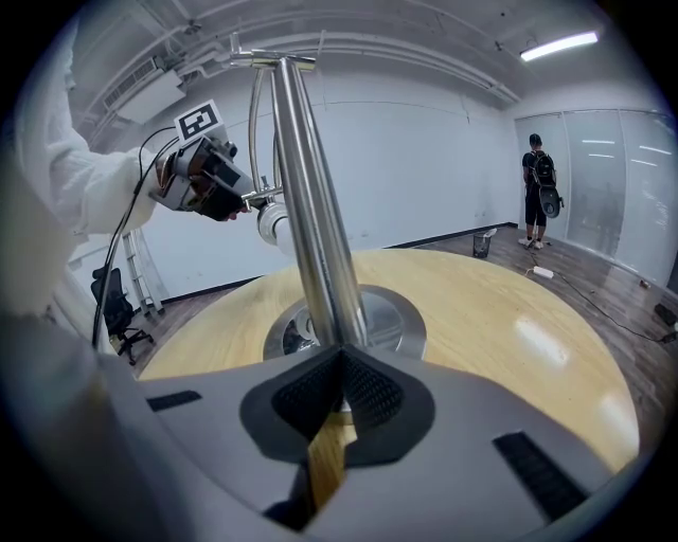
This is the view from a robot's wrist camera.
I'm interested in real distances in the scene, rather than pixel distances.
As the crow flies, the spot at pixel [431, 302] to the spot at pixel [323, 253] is 0.17 m.
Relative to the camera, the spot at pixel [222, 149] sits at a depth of 0.19 m.
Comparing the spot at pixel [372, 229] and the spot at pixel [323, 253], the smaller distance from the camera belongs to the spot at pixel [323, 253].
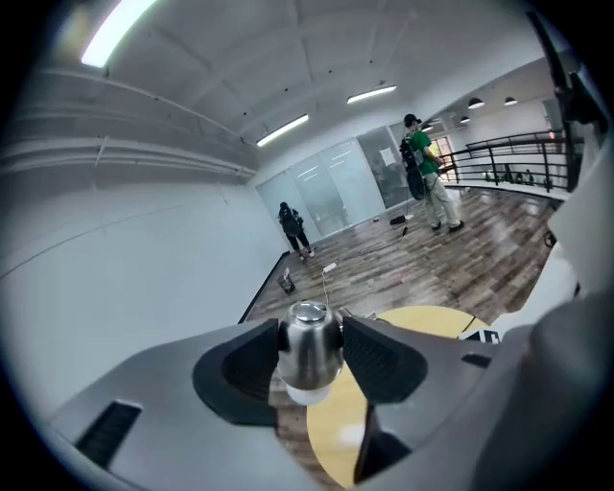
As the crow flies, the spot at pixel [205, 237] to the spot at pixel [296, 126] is 3.90 m.
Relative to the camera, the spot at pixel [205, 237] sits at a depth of 2.19 m.
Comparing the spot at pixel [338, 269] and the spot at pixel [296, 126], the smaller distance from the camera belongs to the spot at pixel [338, 269].
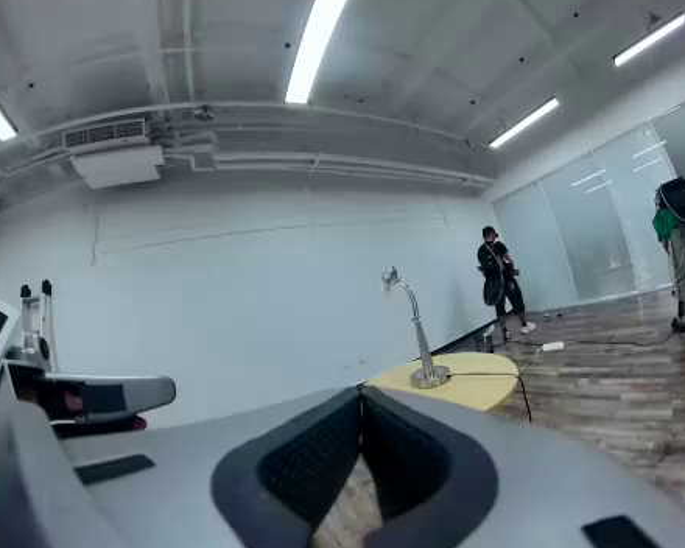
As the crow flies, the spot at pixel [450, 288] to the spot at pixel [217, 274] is 3.47 m.
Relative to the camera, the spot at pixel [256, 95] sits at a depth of 2.48 m.
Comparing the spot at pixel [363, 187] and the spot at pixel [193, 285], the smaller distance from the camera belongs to the spot at pixel [193, 285].
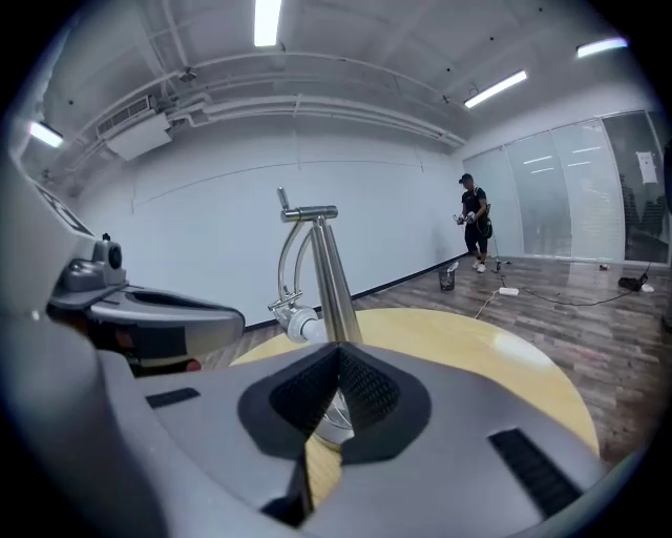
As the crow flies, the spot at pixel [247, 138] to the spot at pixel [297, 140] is 0.78 m.
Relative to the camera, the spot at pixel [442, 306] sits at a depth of 1.61 m.
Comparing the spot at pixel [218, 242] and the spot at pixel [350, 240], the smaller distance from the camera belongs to the spot at pixel [218, 242].
